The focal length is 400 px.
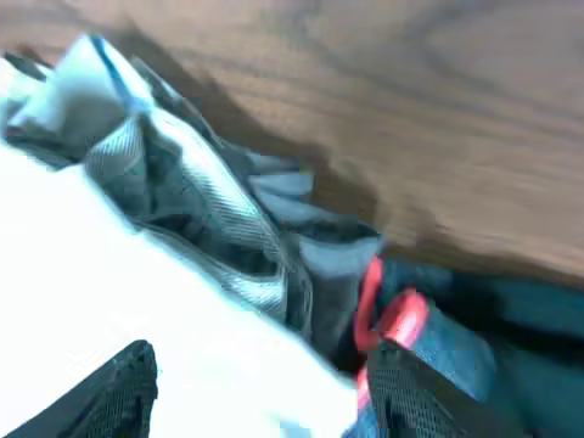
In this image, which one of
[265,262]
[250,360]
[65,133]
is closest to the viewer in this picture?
[250,360]

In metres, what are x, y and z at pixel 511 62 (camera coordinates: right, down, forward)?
(0.140, -0.100, 0.261)

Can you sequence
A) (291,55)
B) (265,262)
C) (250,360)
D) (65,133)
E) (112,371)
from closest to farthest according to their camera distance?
(112,371) → (250,360) → (265,262) → (65,133) → (291,55)

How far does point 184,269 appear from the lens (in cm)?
16.4

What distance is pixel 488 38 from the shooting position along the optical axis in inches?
10.41

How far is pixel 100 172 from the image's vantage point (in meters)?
0.200

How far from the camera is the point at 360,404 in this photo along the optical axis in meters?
0.163

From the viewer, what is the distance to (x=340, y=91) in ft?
0.900

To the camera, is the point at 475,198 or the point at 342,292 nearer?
the point at 342,292

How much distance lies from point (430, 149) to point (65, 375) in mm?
242

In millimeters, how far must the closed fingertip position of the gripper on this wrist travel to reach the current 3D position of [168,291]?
77

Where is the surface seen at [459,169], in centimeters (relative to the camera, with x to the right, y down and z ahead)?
(10.6, -3.1, 26.1)

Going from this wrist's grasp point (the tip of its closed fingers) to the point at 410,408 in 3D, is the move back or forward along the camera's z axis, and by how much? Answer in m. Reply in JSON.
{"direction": "back", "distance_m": 0.023}

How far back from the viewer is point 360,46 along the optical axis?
0.902 feet

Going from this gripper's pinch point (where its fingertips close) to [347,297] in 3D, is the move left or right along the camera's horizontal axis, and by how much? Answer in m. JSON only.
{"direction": "right", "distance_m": 0.037}

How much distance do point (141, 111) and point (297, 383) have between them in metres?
0.173

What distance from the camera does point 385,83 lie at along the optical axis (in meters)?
0.271

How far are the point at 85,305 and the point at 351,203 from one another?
0.171 m

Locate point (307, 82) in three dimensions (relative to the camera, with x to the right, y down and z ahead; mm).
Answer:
(10, -96, 278)

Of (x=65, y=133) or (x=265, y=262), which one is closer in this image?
(x=265, y=262)

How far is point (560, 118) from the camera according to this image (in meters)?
0.255

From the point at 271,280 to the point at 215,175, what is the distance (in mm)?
75

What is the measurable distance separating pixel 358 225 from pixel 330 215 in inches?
0.69

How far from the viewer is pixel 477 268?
0.835 ft

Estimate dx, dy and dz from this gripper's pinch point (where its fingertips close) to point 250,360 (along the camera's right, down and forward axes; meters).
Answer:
(-0.009, 0.023, 0.063)

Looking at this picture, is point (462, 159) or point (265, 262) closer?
point (265, 262)

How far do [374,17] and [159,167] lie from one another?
178mm
